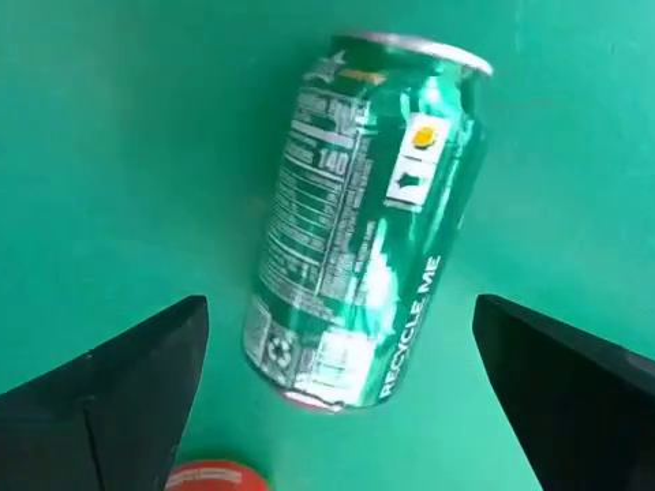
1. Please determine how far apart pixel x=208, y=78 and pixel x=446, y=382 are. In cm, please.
~18.8 cm
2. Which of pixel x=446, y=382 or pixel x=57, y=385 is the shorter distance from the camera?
Pixel x=57, y=385
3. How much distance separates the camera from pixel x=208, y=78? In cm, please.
~17.2 cm
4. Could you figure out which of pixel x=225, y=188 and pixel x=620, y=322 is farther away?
Pixel x=620, y=322
